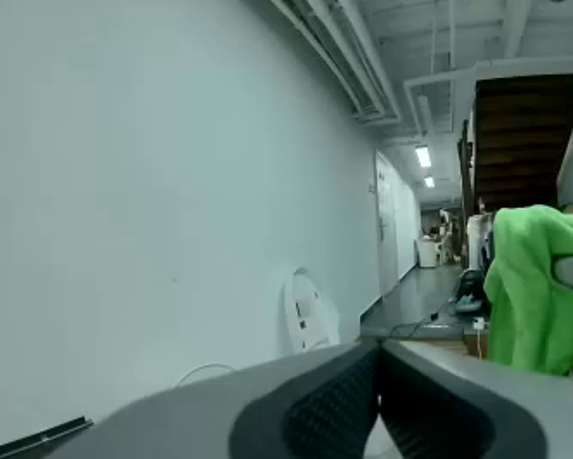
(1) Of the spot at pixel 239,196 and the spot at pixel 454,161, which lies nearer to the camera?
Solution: The spot at pixel 239,196.
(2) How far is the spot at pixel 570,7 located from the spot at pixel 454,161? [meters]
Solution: 2.51 m.
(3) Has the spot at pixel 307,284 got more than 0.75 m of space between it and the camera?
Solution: Yes.
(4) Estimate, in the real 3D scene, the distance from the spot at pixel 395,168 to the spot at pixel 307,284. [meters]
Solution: 2.86 m.
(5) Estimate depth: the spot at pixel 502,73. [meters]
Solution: 1.51 m.
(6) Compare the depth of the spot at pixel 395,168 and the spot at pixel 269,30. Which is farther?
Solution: The spot at pixel 395,168.
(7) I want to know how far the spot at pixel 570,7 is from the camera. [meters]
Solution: 0.78 m.
